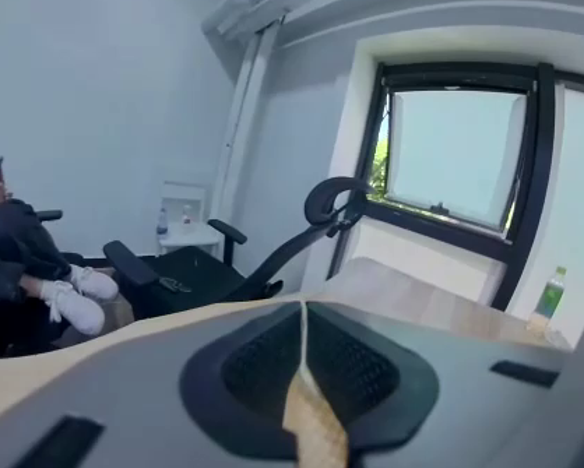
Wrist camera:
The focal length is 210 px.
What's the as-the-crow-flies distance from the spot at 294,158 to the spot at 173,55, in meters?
1.204 meters
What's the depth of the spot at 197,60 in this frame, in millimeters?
1198 millimeters
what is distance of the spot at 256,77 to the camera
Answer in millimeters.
1130 millimeters
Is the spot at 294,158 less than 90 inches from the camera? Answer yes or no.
Yes
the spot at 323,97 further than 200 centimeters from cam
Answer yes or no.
No
